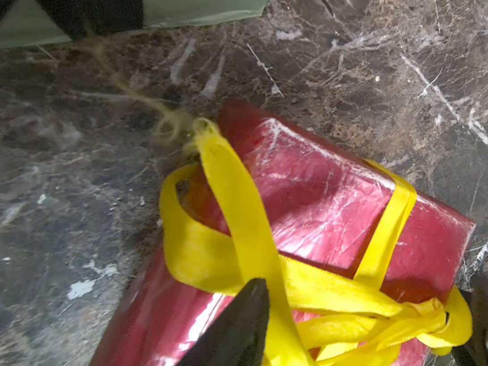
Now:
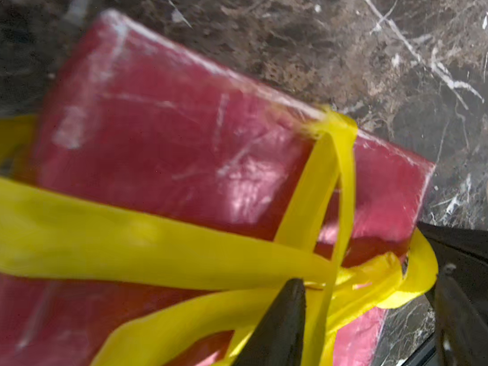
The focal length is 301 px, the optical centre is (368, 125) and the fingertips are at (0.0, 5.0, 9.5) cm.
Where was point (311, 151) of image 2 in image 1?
[383, 212]
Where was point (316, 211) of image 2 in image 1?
[384, 258]
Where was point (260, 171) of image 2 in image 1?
[349, 226]
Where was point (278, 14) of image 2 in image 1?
[347, 85]
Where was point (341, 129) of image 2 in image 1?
[405, 196]
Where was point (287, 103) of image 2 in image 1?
[370, 176]
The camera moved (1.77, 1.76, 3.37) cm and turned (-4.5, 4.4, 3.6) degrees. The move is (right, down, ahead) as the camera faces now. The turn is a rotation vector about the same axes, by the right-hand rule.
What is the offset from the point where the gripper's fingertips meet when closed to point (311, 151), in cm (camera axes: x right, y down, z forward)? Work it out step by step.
Match in image 1: (383, 212)
Lens distortion: small
With the camera's turn undone = (383, 212) rotated by (4.5, -4.4, -3.6) degrees = (364, 186)
Disparity in x = 364 - 311 = 53 px
Pixels from centre = 364 - 368 = -4 px
Depth = (focal length × move right - pixels from centre × move ahead) / disparity = (301 × 1.77 - (-4) × 3.37) / 53 = (532.77 - (-13.48)) / 53 = 546.25 / 53 = 10.3 cm
Right of the camera = (x - centre x) × depth / focal length = (311 - 368) × 10.3 / 301 = -2.0 cm
Down from the camera = (y - centre y) × depth / focal length = (151 - 125) × 10.3 / 301 = 0.9 cm
From the fingertips = (right, down, depth) - fingertips = (-2.0, 0.9, 10.3) - (0.0, 5.0, 9.5) = (-2.0, -4.1, 0.8) cm
Is that point where the fingertips would close? no
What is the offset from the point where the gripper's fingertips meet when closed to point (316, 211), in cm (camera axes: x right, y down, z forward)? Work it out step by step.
Match in image 1: (384, 258)
Lens distortion: small
With the camera's turn undone = (384, 258) rotated by (4.5, -4.4, -3.6) degrees = (368, 230)
Disparity in x = 368 - 316 = 52 px
Pixels from centre = 368 - 368 = 0 px
Depth = (focal length × move right - pixels from centre × move ahead) / disparity = (301 × 1.77 - 0 × 3.37) / 52 = (532.77 - 0) / 52 = 532.77 / 52 = 10.2 cm
Right of the camera ≈ -1.8 cm
Down from the camera ≈ 2.7 cm
From the fingertips = (right, down, depth) - fingertips = (-1.8, 2.7, 10.2) - (0.0, 5.0, 9.5) = (-1.8, -2.3, 0.7) cm
Is that point where the fingertips would close? no
